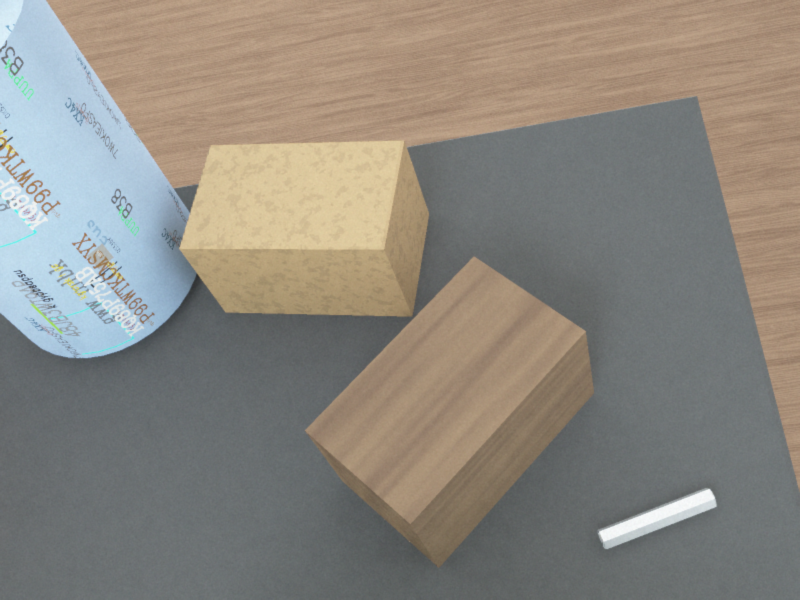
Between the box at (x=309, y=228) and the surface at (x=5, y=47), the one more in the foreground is the surface at (x=5, y=47).
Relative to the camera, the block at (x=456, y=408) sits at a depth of 0.278 m.
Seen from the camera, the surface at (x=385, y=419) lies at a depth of 0.281 m.
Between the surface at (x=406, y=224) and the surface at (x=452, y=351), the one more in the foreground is the surface at (x=452, y=351).
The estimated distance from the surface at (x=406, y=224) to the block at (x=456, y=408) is 0.079 m.
